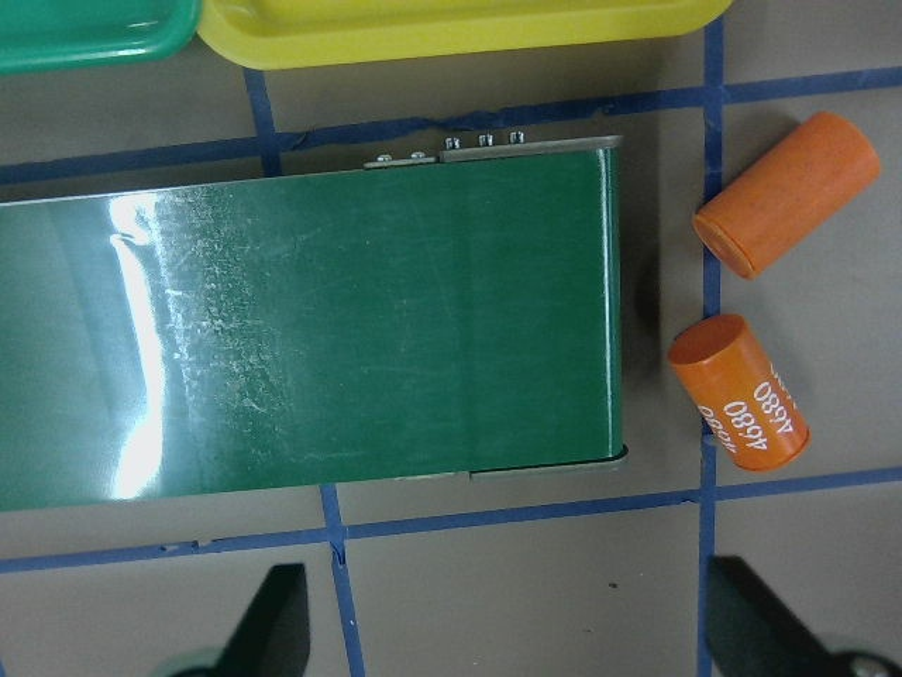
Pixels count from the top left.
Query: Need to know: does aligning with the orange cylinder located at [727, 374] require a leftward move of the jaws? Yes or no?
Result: no
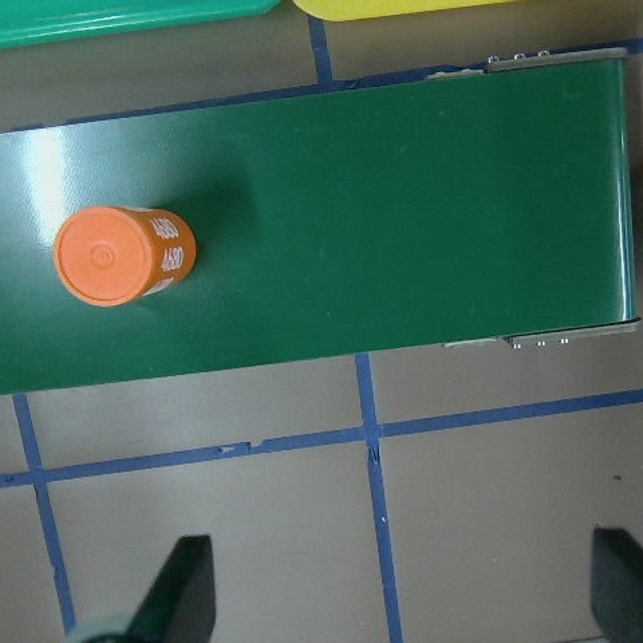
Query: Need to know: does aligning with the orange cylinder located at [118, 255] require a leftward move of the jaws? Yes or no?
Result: yes
